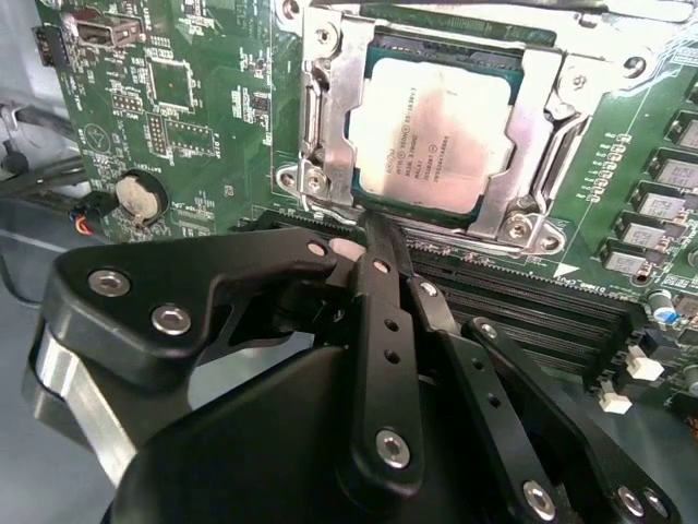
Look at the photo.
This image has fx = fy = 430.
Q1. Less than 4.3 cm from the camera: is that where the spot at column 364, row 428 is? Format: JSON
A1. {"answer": false}

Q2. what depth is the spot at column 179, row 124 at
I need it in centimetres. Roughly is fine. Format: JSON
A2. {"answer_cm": 16}

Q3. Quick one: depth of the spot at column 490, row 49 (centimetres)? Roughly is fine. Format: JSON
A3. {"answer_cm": 11}

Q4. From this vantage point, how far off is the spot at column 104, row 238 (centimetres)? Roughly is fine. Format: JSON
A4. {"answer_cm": 22}

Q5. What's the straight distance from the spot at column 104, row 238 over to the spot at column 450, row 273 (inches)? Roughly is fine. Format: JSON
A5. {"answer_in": 7}

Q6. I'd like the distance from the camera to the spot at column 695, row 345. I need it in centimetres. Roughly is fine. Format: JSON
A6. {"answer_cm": 15}

